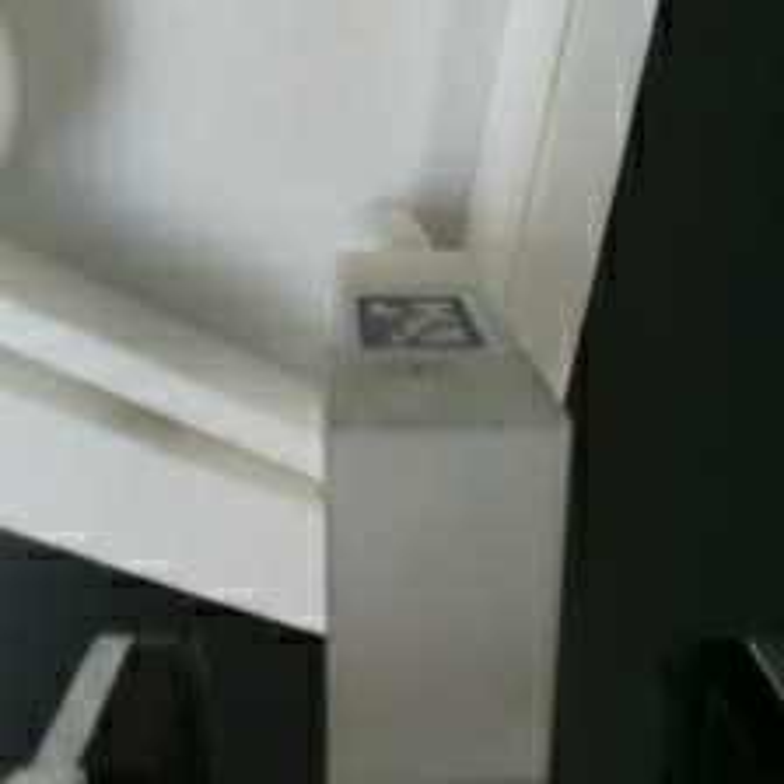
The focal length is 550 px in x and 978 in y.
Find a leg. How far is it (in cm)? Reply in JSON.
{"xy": [446, 491], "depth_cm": 7.4}
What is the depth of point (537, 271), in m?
0.14
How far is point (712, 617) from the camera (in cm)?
20.5
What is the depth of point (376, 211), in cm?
15.3
